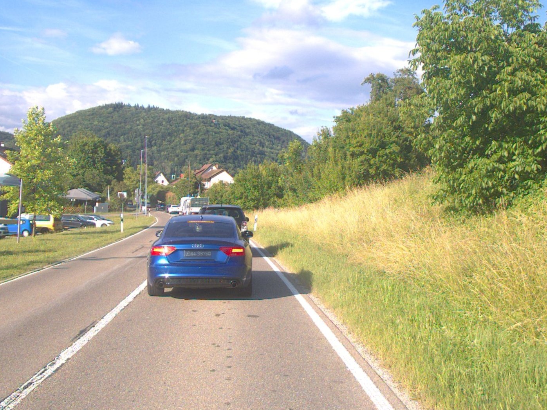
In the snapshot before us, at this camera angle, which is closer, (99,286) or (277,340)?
(277,340)

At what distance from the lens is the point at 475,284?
884cm

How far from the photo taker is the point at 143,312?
32.1 feet

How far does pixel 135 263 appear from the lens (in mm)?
17290

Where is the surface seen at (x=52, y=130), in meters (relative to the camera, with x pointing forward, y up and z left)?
(39.73, 4.47, 13.94)

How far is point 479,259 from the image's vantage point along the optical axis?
10461mm

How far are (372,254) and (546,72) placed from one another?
635 centimetres

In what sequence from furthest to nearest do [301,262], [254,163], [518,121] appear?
[254,163], [518,121], [301,262]

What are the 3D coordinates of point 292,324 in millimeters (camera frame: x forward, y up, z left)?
(8522, -1533, -252)

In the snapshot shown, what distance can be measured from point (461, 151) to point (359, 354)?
11.4 meters

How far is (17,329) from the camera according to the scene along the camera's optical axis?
789 centimetres

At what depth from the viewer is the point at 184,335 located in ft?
25.0

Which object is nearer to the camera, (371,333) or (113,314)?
(371,333)

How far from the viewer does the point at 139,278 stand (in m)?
13.7

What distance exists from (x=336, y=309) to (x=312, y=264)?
5122 millimetres

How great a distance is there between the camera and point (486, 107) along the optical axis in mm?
16142

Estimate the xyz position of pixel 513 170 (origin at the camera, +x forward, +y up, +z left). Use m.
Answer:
(16.09, 0.83, -6.09)

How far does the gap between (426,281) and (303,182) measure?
36669 mm

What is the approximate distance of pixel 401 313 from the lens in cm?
824

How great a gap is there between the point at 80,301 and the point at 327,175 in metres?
30.4

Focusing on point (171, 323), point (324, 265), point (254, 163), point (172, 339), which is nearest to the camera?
point (172, 339)

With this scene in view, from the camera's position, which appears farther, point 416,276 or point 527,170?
point 527,170

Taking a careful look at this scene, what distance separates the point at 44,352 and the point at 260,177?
7276cm
